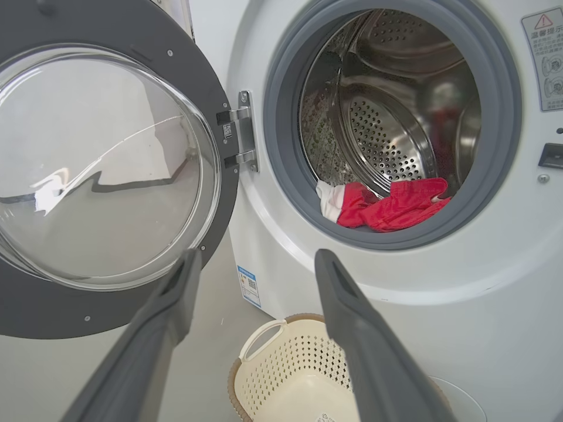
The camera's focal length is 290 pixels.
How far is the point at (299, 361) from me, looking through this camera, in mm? About 574 millimetres from the camera.
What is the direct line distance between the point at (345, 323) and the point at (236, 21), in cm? I get 47.9 centimetres.
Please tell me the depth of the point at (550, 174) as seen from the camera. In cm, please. I'd say 28.7 centimetres.
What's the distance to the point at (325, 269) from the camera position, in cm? Maybe 9.1 centimetres.
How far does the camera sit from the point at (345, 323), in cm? It's 7.8 centimetres away.
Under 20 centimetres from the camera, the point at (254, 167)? no
